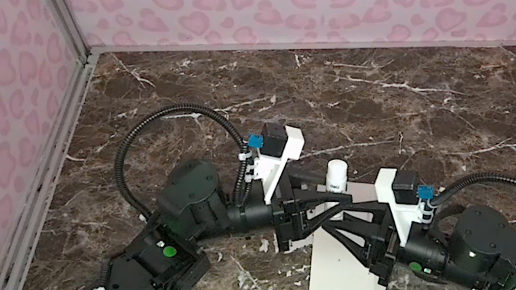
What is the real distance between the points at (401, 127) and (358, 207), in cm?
45.6
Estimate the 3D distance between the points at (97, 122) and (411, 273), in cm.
71.3
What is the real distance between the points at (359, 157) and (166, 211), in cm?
54.7
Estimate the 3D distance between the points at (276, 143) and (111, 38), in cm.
82.0
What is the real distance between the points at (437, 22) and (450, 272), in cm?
75.0
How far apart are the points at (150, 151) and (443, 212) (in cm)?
64.3
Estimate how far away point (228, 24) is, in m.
1.221
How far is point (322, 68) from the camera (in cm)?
119.5
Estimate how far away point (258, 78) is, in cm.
117.6
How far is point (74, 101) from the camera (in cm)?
116.9
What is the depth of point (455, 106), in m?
1.120
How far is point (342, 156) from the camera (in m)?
1.038
